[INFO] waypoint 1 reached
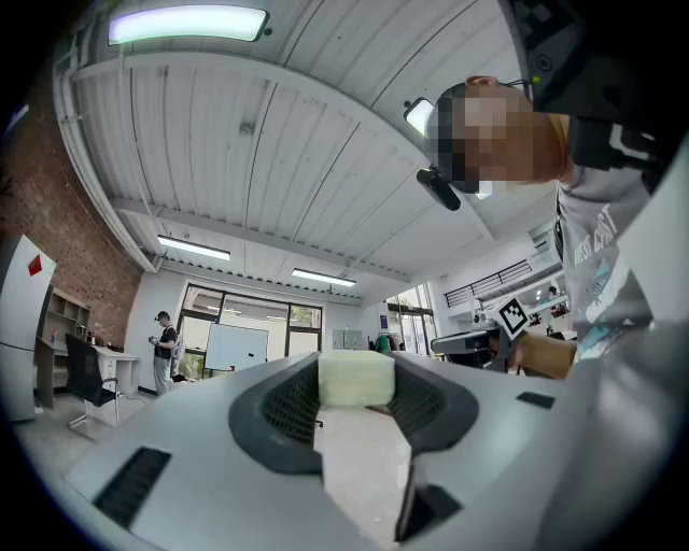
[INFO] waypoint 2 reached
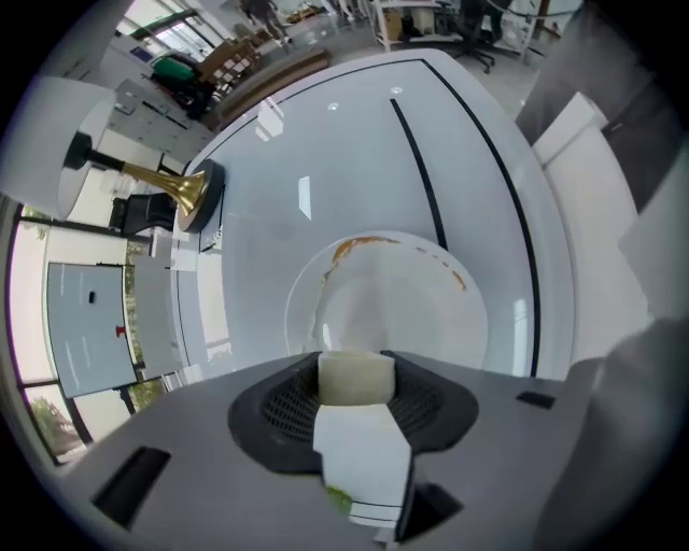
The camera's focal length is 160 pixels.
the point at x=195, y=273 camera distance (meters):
0.26
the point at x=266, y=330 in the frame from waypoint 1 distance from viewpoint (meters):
3.14
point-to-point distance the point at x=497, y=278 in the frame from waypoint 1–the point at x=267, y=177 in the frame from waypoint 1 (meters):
9.04
